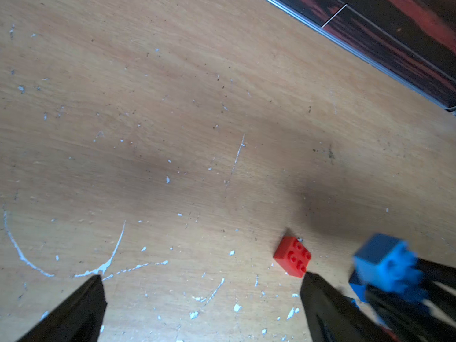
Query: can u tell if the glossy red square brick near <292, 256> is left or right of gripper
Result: Right.
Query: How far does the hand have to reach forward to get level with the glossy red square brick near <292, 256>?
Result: 4.3 in.
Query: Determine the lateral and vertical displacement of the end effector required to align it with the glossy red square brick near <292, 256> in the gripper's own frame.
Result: Right: 4.3 in; down: 4.3 in.
